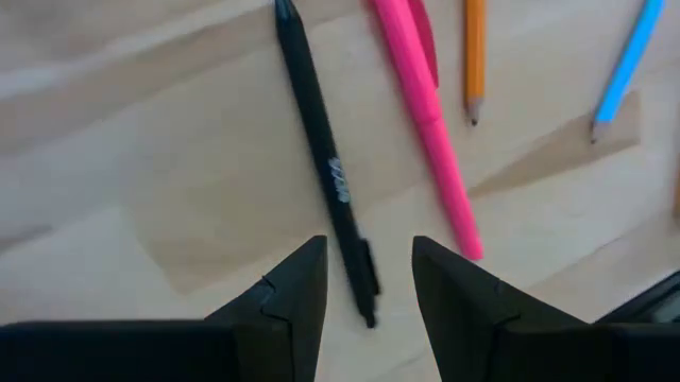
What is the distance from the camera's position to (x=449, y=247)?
170 millimetres

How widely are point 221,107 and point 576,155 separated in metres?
0.174

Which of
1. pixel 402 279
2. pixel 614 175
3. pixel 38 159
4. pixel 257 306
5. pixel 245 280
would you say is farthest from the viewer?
pixel 614 175

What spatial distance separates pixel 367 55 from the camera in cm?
13.5

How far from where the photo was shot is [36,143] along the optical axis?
113 mm

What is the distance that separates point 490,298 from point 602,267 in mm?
190

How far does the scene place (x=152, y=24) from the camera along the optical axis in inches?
4.47

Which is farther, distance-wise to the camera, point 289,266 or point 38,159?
point 38,159

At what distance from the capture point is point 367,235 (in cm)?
15.6

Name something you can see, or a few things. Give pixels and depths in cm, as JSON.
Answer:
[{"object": "black pen", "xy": [324, 170], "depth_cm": 13.9}]

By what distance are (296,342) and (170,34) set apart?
4.27 inches

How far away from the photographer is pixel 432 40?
14.0 cm

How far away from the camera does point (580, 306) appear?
0.681ft

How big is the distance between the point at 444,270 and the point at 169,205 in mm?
103

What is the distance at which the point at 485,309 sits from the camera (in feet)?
0.205

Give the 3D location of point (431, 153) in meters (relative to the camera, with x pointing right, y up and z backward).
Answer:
(0.039, 0.018, -0.152)

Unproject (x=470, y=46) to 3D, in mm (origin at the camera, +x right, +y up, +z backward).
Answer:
(54, 62, -143)

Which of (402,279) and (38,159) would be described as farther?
(402,279)
